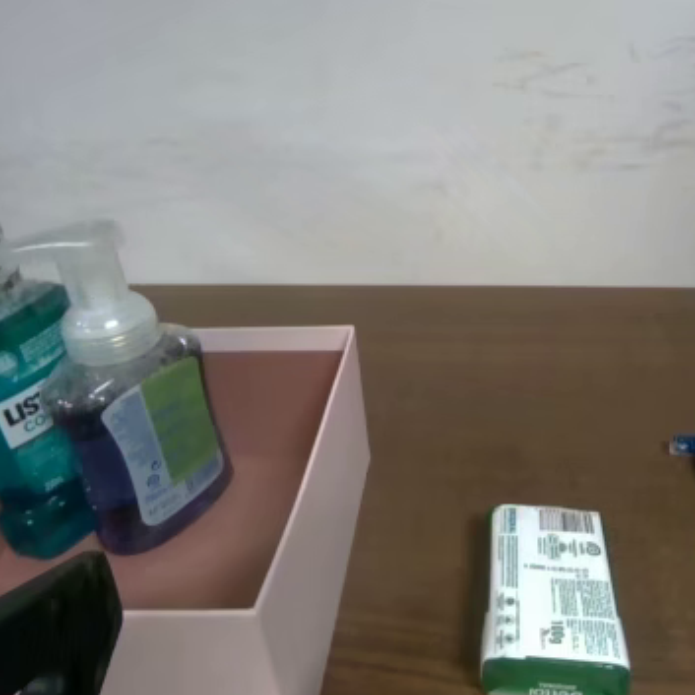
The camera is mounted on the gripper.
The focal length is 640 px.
In the camera view, which horizontal direction from the green-and-white box at [554, 640] is the gripper in?
A. left B. right
Answer: A. left
To narrow the gap to the green-and-white box at [554, 640], which vertical direction should the gripper move in the picture?
A. down B. up
Answer: A. down
